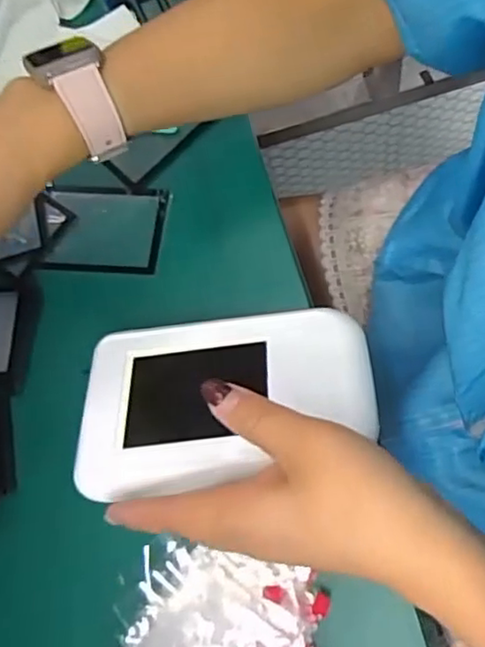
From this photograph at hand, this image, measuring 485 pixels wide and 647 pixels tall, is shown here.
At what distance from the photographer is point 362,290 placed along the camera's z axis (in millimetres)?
521

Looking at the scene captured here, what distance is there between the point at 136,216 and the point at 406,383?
8.88 inches

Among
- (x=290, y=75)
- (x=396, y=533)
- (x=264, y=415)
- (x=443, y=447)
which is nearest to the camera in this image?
(x=396, y=533)

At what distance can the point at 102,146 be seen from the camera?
0.319m

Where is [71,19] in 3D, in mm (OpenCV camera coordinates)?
(-122, -222, 446)

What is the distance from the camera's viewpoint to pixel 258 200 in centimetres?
51.8

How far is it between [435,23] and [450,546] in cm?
22.9

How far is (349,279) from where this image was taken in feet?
1.717

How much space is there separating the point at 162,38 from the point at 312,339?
0.592 ft

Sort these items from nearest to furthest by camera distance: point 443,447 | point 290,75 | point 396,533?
point 396,533 < point 290,75 < point 443,447

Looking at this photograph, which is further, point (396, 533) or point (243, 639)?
point (243, 639)

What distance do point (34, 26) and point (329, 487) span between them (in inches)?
14.82

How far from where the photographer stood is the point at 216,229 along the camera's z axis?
1.721 feet

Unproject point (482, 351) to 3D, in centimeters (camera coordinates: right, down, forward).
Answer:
(11.0, 1.2, 27.1)

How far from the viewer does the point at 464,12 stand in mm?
243

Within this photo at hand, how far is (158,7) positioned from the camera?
438 millimetres

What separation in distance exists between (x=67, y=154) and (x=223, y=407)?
0.149m

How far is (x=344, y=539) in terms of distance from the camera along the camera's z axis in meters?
0.254

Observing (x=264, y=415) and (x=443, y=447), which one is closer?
(x=264, y=415)

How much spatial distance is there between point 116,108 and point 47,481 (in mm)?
337

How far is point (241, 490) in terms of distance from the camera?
0.280 metres

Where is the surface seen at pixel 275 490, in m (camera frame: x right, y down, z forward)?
(0.015, 0.067, 0.267)
